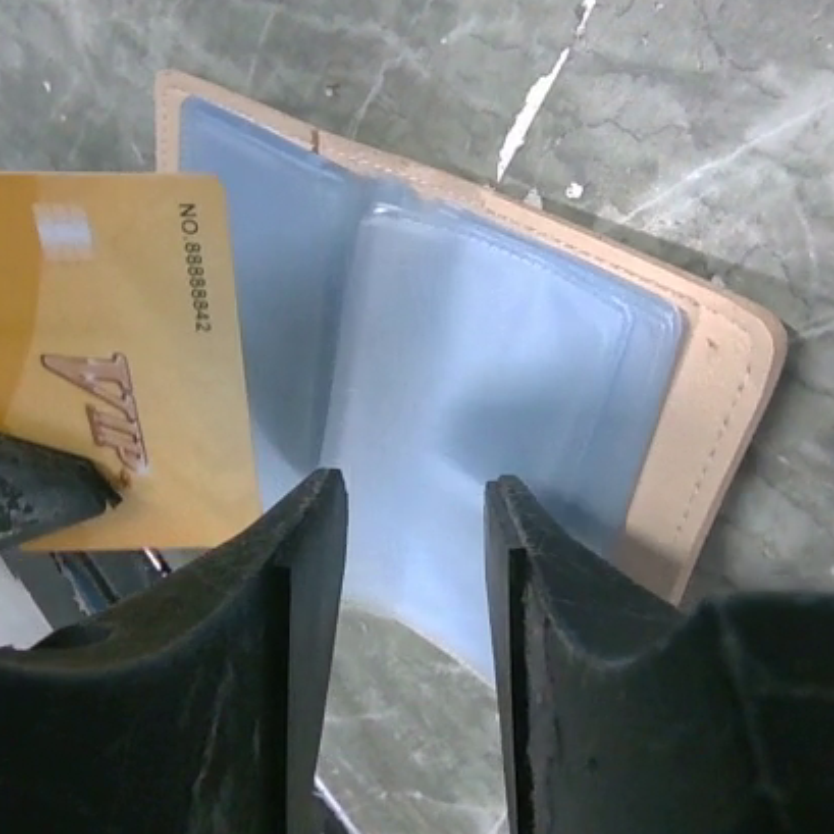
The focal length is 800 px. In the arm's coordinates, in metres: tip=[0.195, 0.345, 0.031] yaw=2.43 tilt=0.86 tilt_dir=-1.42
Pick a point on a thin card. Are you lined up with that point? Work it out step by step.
Thin card: at (78, 292)
Spot straight below the gripper: (480, 453)
Offset right in the picture ≈ -0.049 m
Offset up in the picture ≈ 0.034 m
Picture right, in the arm's axes = (cos(yaw), sin(yaw)) = (cos(2.43), sin(2.43)) = (-0.757, 0.653)
Picture up, in the arm's axes = (-sin(yaw), cos(yaw)) = (-0.653, -0.757)
Move = offset right × picture right + offset up × picture up = -0.049 × (-0.757, 0.653) + 0.034 × (-0.653, -0.757) = (0.015, -0.058) m
Target = tip + move = (0.195, 0.345) + (0.015, -0.058) = (0.210, 0.287) m
Length of the move = √(0.015² + (-0.058)²) = 0.060 m
Lined up (within 0.02 m)? 0.060 ≥ 0.02, so no
